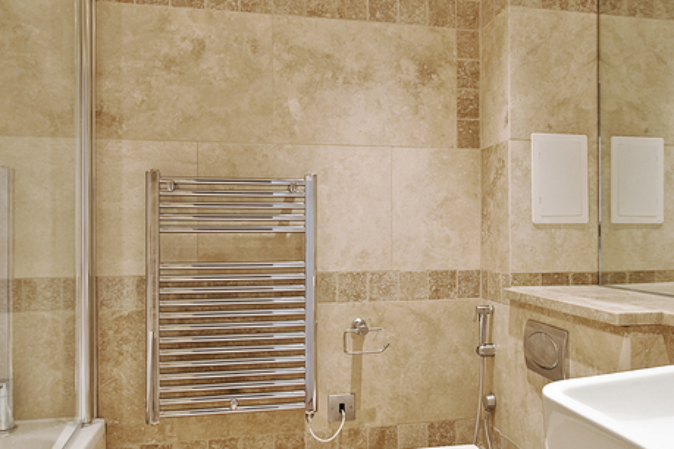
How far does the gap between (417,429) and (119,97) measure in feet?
4.90

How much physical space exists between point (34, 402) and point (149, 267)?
0.62 meters

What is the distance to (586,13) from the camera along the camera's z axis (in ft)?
6.31

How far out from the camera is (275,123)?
78.9 inches

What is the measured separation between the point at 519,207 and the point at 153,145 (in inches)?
46.9

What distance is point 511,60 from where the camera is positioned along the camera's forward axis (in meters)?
1.87

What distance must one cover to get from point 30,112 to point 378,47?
1.15 meters

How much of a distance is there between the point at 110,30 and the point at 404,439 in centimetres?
167

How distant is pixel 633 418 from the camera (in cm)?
98

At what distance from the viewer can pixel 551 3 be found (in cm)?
189

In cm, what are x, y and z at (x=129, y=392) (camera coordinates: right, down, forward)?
(-65, 53, 191)

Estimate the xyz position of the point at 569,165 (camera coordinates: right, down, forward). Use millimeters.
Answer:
(769, -195, 1879)

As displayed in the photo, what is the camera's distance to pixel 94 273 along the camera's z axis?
1.91 m

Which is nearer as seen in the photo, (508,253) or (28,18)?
(28,18)

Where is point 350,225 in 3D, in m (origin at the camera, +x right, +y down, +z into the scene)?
(0.05, 0.00, 2.03)

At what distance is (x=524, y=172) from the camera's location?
1.86 meters

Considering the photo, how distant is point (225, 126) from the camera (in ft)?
6.50

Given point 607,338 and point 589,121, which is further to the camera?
point 589,121

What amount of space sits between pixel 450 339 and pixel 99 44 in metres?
1.52

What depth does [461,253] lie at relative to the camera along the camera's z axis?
6.85 feet
